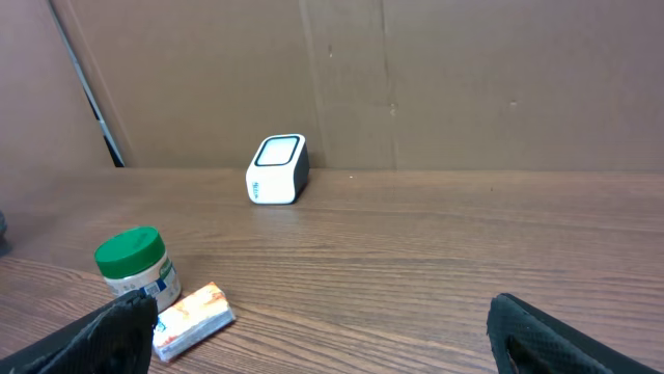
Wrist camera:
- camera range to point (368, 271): 394 millimetres.
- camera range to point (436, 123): 586 millimetres.
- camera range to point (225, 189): 692 millimetres.
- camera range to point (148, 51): 788 millimetres.
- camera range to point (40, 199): 815 millimetres.
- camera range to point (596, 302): 305 millimetres.
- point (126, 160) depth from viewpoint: 1054 millimetres.
